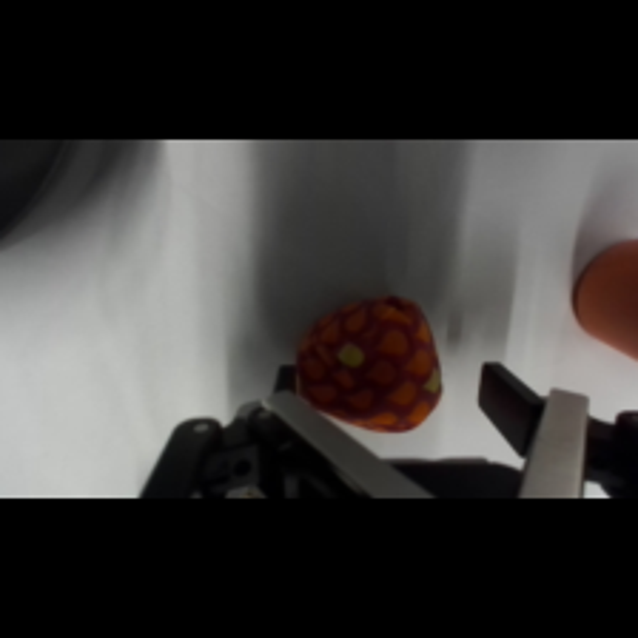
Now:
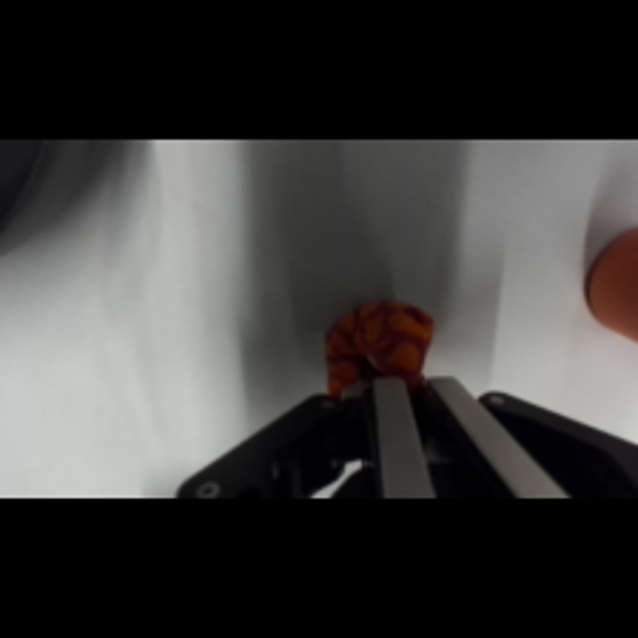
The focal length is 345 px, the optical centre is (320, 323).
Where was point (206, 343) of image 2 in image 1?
[207, 339]
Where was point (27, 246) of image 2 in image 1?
[34, 238]
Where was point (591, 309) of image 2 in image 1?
[577, 318]
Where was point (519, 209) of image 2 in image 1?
[513, 220]
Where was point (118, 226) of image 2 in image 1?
[125, 222]
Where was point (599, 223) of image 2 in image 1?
[588, 236]
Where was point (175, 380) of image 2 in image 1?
[174, 374]
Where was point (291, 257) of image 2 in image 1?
[293, 258]
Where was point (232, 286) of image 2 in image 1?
[234, 284]
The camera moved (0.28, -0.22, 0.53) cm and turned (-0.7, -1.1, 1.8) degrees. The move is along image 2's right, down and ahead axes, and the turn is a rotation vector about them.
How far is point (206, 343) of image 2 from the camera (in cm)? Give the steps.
Same point in image 1: (207, 339)
Lens distortion: small
Corrected for the turn = (207, 339) rotated by (0.7, 1.1, -1.8) degrees = (215, 338)
Parallax in x = 215 - 206 = 9 px, too small to triangulate
Estimated depth ≈ 18.2 cm
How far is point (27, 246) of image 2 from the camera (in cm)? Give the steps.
Same point in image 1: (34, 238)
Lens distortion: small
Corrected for the turn = (34, 238) rotated by (0.7, 1.1, -1.8) degrees = (42, 244)
Parallax in x = 42 - 27 = 15 px
Pixels from centre = 42 - 320 = -278 px
Depth = (focal length * move right - pixels from centre * move ahead) / parallax = (345 * 0.28 - (-278) * 0.53) / 15 = (96.6 - (-147.34)) / 15 = 243.94 / 15 = 16.3 cm
